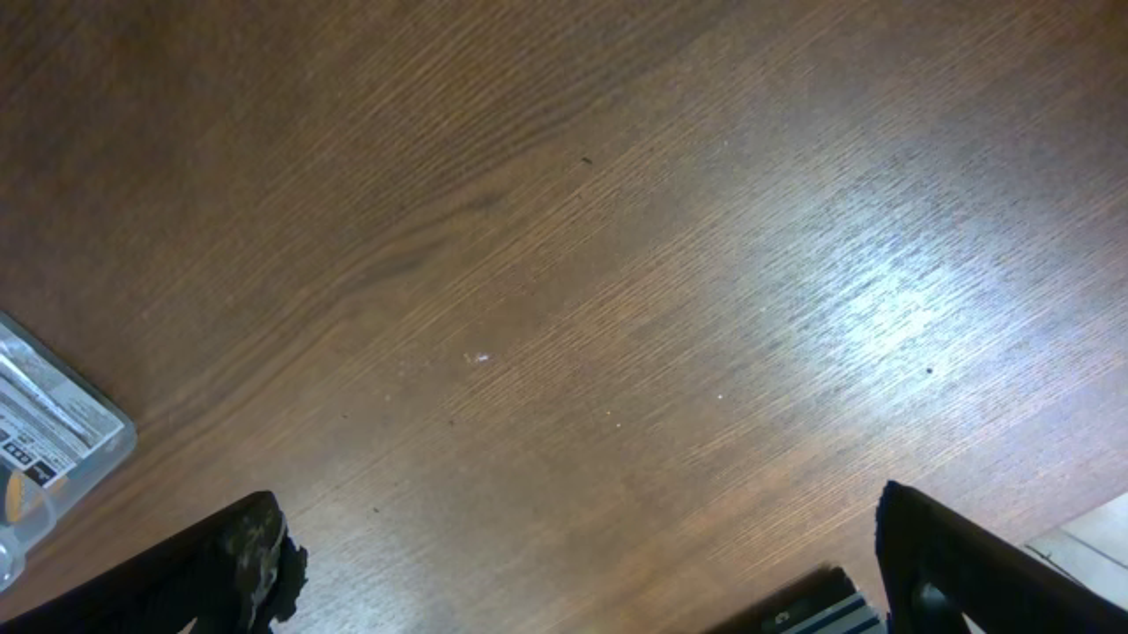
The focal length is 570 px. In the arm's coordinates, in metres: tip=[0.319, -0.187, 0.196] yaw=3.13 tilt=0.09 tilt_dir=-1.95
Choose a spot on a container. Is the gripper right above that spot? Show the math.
Container: pixel (67, 434)
Where the gripper would land: (547, 247)
Offset right in the image ≈ -0.236 m
Offset up in the image ≈ -0.086 m
Image right, in the arm's axes = (cos(yaw), sin(yaw)) = (cos(3.13), sin(3.13)) = (-1.000, 0.012)
Image up, in the arm's axes = (-sin(yaw), cos(yaw)) = (-0.012, -1.000)
Move = offset right × image right + offset up × image up = -0.236 × (-1.000, 0.012) + (-0.086) × (-0.012, -1.000) = (0.237, 0.083) m
Goal = tip + move = (0.319, -0.187) + (0.237, 0.083) = (0.556, -0.104) m
Length of the move = √(0.237² + 0.083²) = 0.251 m
Lined up (within 0.02 m)? 0.251 ≥ 0.02, so no
